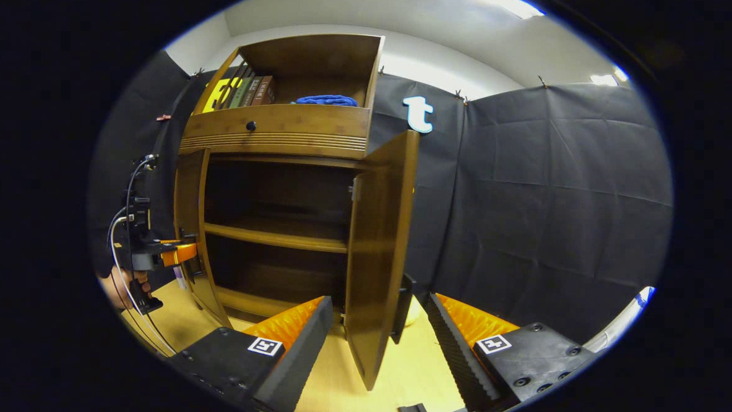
From the camera, how far is the spot at pixel 484,280? Report lengths in millimeters. about 857 mm
How far does the spot at pixel 262,295 lie from the point of view of this shot? Report lengths in millimeters. about 629 mm
Q: distance between the spot at pixel 262,295 and the spot at pixel 288,187? Report lengths in millimeters. about 520 mm
What's the distance to the spot at pixel 239,233 from the camera position? Report lengths in millimeters. about 476 mm
Is it the spot at pixel 443,207 or the spot at pixel 288,187 that's farther from the camera? the spot at pixel 443,207
In terms of distance to the camera, which is greater: the spot at pixel 261,330 or the spot at pixel 314,203? the spot at pixel 314,203
What distance separates the spot at pixel 484,280 from the spot at pixel 314,203? Report lengths in millimeters. about 966 mm
